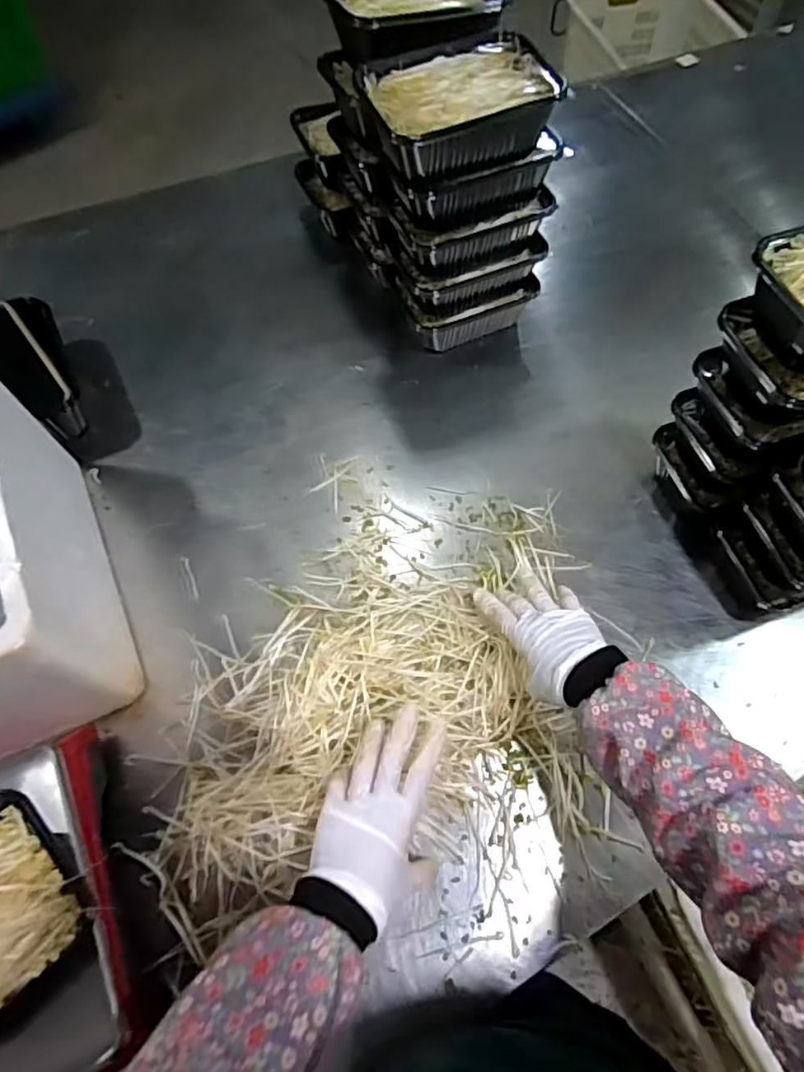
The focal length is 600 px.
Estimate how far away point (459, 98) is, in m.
0.553
